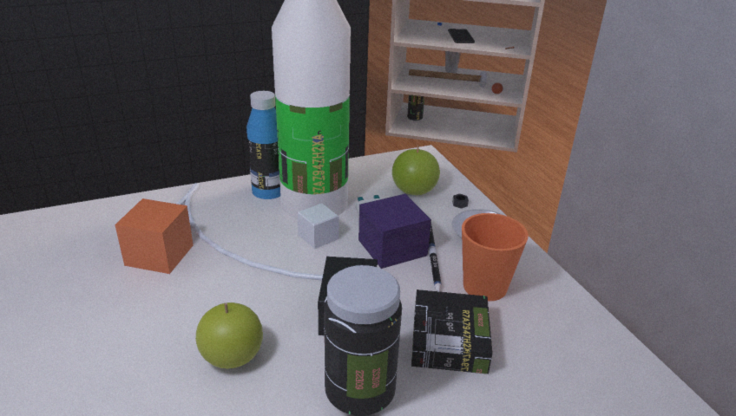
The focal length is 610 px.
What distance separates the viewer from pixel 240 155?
118.3 cm

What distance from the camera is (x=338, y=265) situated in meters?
0.627

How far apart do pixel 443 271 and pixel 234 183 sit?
327mm

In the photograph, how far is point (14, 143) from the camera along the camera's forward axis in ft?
3.326

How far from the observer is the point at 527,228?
1.904m

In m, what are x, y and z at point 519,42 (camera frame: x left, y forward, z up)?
(-0.562, 2.270, 0.617)

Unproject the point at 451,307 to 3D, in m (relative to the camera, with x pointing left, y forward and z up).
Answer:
(-0.083, 0.604, -0.098)

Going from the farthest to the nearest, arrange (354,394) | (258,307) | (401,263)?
(401,263) → (258,307) → (354,394)

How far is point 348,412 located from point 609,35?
754mm

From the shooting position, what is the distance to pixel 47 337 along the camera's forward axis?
591mm

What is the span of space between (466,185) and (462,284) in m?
0.220

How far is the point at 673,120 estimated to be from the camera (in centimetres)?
88.9

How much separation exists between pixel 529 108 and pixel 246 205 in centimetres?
213.4

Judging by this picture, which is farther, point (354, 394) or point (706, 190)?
point (706, 190)

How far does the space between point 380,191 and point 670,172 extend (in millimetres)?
439

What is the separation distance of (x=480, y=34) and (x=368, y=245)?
1.820 m

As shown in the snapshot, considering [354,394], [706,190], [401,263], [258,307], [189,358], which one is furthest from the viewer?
[706,190]

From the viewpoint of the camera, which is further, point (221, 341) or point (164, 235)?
point (164, 235)

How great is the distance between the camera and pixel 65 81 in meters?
0.994

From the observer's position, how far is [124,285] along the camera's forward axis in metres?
0.659

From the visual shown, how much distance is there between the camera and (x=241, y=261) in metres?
0.695

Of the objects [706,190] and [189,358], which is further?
[706,190]

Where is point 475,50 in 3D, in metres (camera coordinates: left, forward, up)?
(-0.381, 2.174, 0.560)
